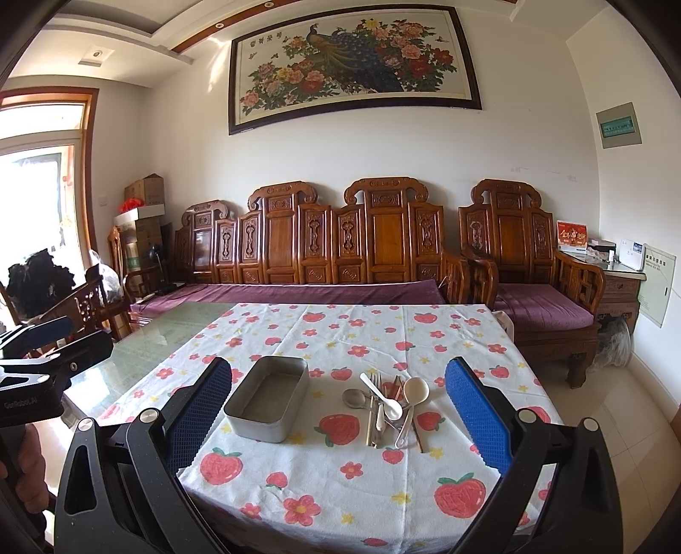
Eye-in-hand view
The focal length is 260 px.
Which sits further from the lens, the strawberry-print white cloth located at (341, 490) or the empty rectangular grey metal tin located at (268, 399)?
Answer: The empty rectangular grey metal tin.
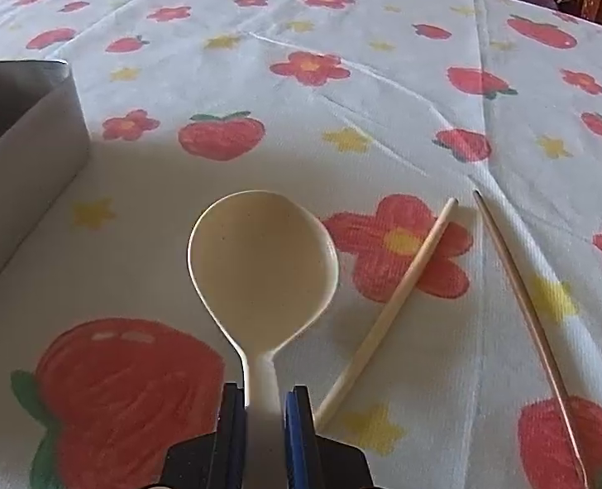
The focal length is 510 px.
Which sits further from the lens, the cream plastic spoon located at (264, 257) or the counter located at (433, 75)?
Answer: The counter.
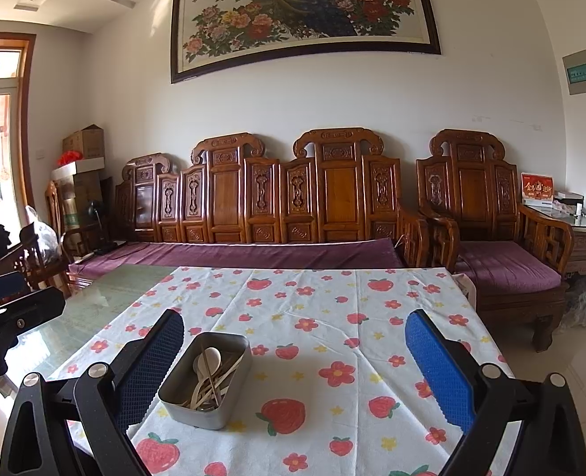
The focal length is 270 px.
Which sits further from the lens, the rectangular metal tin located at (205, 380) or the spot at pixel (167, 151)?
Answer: The spot at pixel (167, 151).
